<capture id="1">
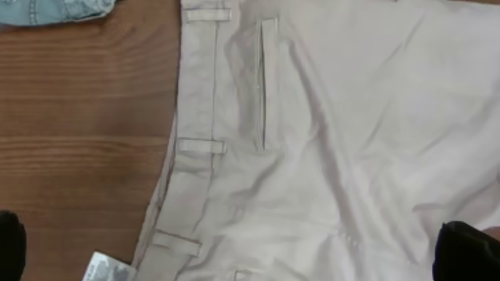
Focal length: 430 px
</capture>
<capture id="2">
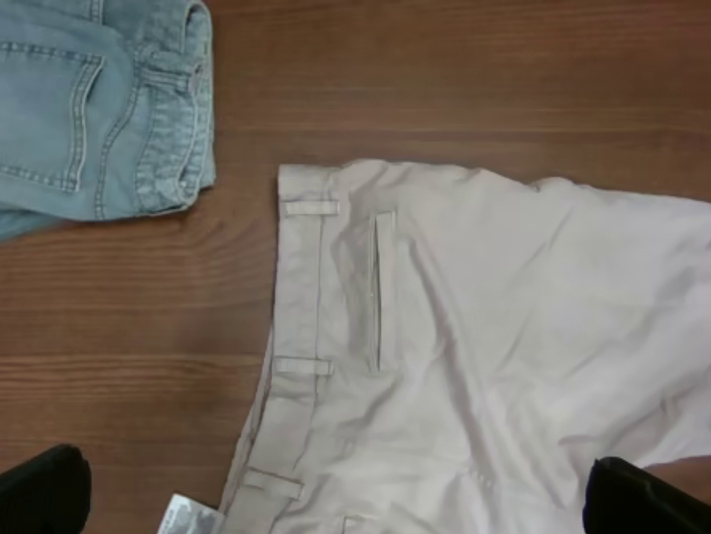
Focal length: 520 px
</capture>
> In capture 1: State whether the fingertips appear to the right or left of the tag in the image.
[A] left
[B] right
[B] right
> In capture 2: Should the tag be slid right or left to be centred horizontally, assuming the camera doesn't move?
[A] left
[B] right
[B] right
